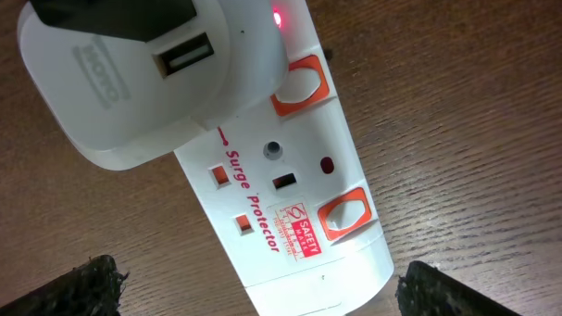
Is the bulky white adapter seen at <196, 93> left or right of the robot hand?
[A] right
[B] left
B
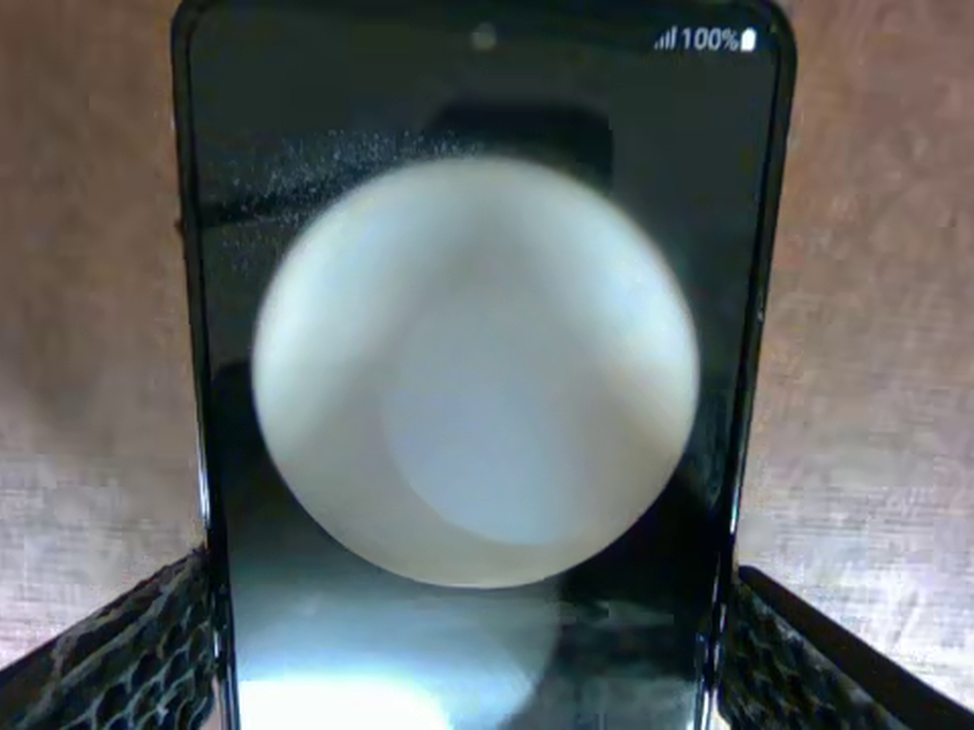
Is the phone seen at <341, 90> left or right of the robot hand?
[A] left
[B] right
A
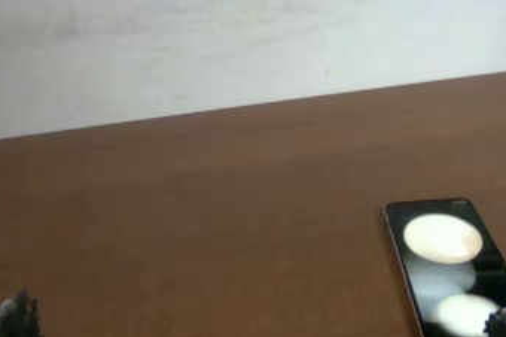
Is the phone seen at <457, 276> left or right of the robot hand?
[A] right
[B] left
A
